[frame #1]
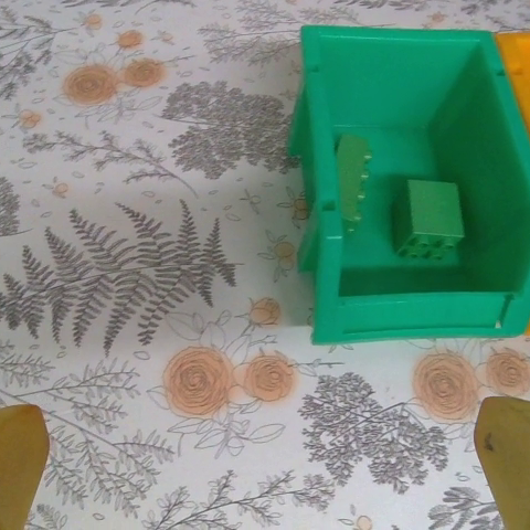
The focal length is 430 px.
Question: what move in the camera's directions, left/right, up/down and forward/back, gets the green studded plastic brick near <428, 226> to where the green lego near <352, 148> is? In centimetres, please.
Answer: left: 4.1, then up: 5.2, then forward: 1.9

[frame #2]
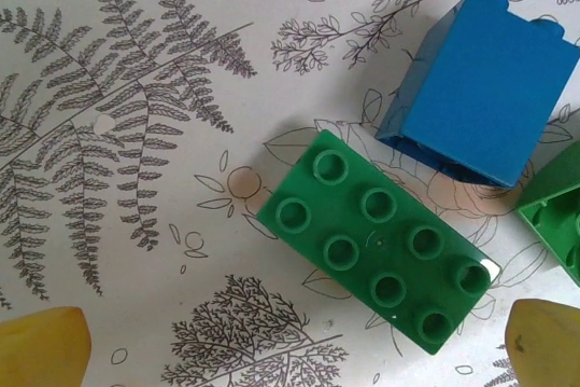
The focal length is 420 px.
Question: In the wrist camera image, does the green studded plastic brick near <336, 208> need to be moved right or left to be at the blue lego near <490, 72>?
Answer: right

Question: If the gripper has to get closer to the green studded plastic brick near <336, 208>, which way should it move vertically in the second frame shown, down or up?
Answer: up

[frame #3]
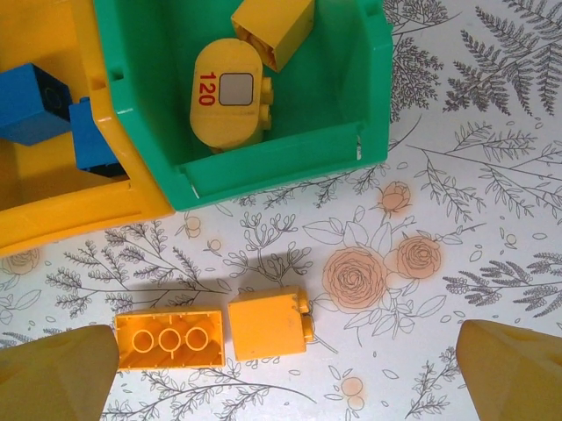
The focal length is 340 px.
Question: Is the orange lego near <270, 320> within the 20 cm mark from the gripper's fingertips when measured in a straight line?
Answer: Yes.

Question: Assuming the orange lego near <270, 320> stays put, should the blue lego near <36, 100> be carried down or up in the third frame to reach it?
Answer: down

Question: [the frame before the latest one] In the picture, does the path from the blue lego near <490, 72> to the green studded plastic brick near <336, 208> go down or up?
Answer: down

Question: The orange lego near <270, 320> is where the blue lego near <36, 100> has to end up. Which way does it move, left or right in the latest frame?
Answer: right

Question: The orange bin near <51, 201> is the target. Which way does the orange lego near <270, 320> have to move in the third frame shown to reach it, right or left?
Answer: left

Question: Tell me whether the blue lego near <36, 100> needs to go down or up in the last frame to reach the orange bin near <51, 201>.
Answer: down

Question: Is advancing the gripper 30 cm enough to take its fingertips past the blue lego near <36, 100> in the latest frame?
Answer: Yes.

